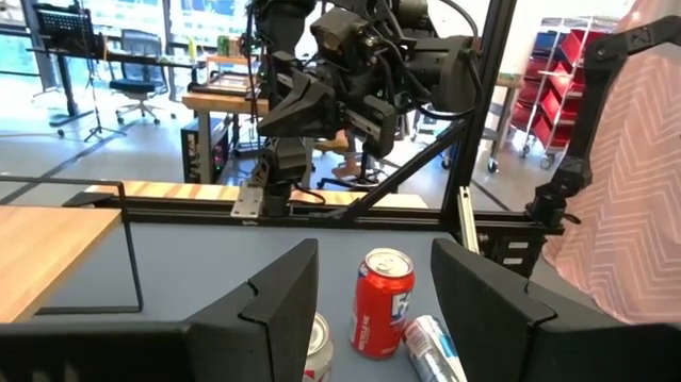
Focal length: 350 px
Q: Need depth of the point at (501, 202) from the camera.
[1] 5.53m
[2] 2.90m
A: 2
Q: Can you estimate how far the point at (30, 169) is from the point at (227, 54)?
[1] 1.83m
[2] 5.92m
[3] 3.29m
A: 1
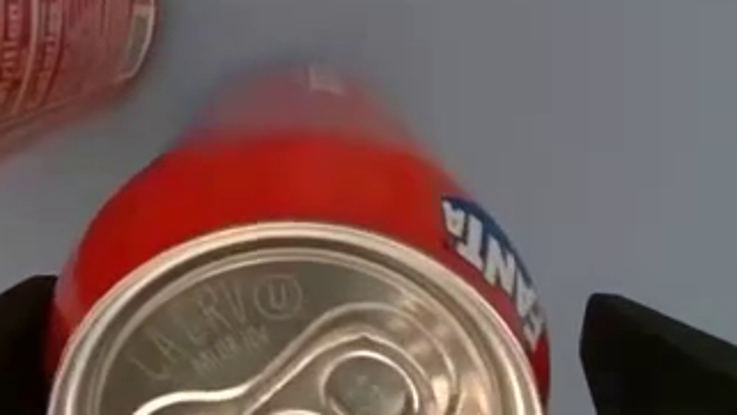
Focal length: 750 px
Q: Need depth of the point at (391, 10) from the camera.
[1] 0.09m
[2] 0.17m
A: 2
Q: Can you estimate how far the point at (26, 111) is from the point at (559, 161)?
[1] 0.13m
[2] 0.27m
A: 1
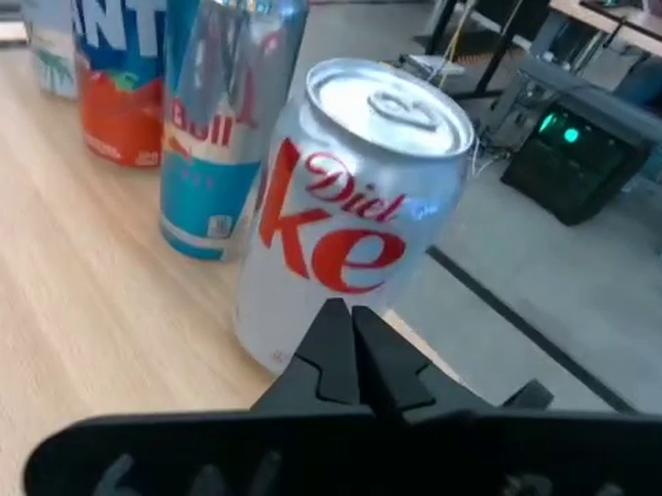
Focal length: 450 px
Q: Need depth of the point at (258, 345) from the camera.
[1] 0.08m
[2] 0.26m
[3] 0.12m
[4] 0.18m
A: 4
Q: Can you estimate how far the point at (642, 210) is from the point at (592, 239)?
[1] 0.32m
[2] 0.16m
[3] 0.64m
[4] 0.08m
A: 3
